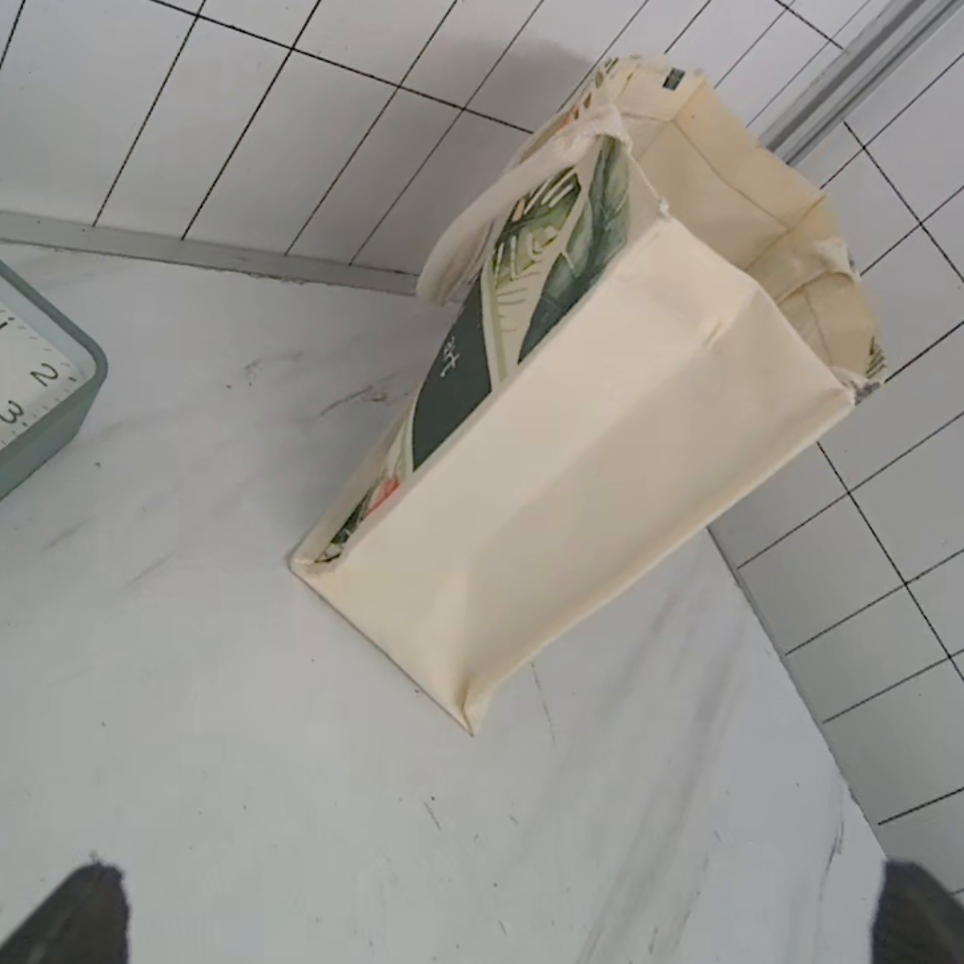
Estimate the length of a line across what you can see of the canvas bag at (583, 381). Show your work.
Real span ≈ 36.8 cm
Edge pixels: (348, 619), (792, 171)
Span in the image = sqrt((792 - 348)^2 + (619 - 171)^2) = 631 px
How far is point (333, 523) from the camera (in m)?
0.477
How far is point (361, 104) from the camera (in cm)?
56.4
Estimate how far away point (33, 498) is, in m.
0.402
